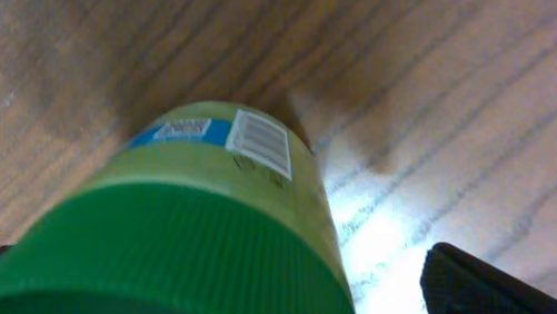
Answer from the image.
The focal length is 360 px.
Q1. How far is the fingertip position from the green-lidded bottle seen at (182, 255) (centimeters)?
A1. 5.3 cm

